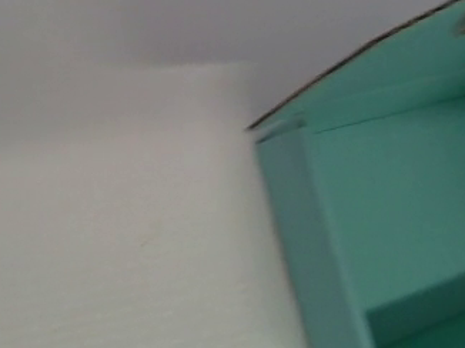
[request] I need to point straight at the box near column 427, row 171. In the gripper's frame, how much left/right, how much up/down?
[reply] 4.2 in right, then 3.3 in down
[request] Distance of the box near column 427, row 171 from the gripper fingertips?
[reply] 8.4 in
